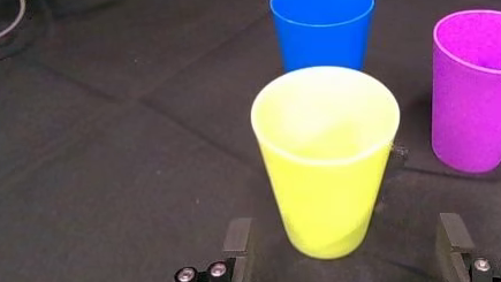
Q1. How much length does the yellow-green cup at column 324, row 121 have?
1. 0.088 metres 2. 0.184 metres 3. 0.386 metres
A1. 1

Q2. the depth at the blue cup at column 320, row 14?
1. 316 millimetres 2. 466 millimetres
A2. 1

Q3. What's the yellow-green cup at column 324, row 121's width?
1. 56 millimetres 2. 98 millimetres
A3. 1

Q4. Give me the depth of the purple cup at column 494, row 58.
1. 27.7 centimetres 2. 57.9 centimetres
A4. 1

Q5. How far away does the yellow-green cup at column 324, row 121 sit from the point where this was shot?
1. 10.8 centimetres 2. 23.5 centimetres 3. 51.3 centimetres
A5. 2

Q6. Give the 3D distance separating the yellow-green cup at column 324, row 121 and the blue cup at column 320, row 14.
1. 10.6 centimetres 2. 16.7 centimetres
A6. 1

